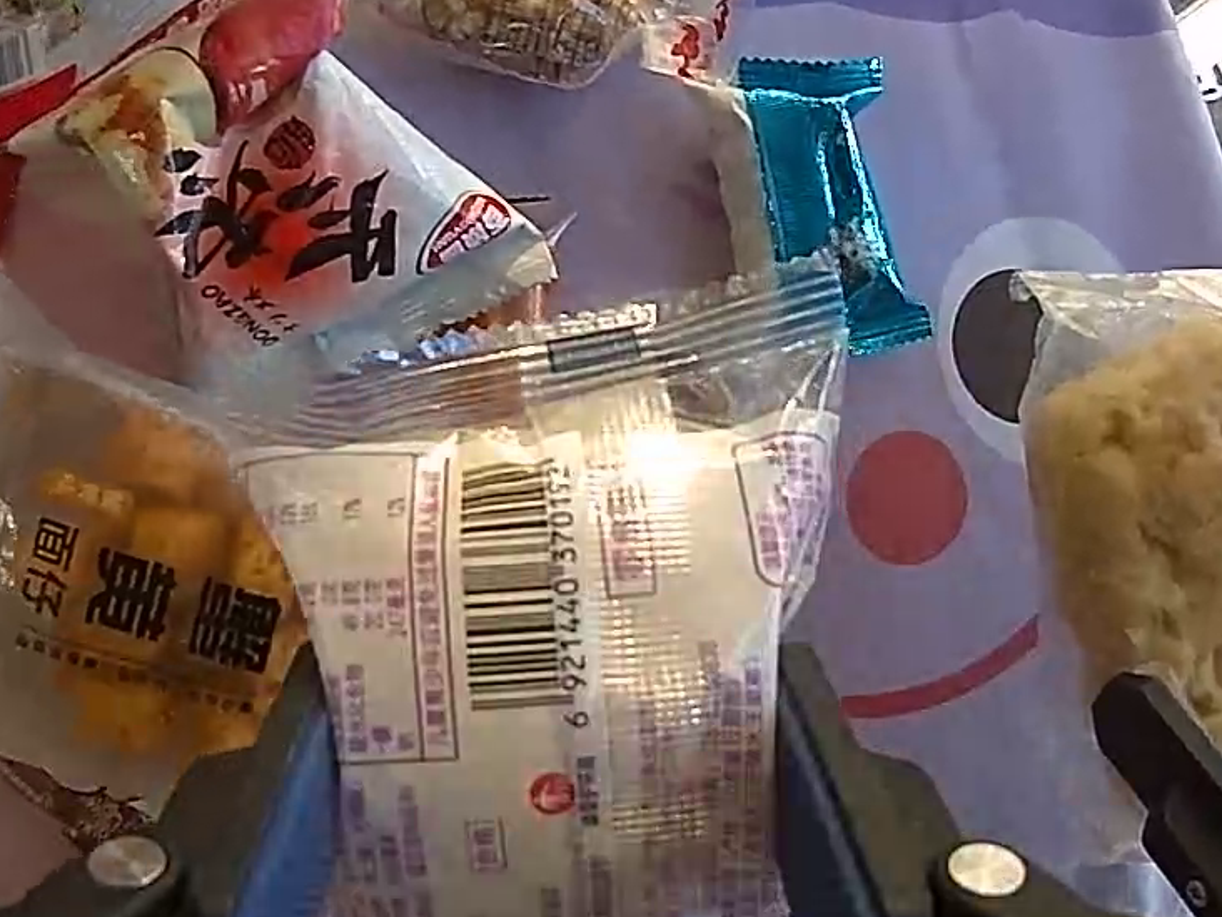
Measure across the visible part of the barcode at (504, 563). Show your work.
Real span ≈ 2.6 cm
Edges: (497, 465), (516, 707)
Span in the image = sqrt((516 - 497)^2 + (707 - 465)^2) = 243 px
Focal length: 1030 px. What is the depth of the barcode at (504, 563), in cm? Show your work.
Distance = focal length * real span / span in the image = 1030 * 2.6 / 243 = 11.0 cm
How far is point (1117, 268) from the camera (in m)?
0.254
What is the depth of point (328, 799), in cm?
9.9
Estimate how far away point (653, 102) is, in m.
0.253
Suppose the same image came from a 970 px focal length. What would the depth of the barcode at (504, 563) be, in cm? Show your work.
Distance = focal length * real span / span in the image = 970 * 2.6 / 243 = 10.4 cm
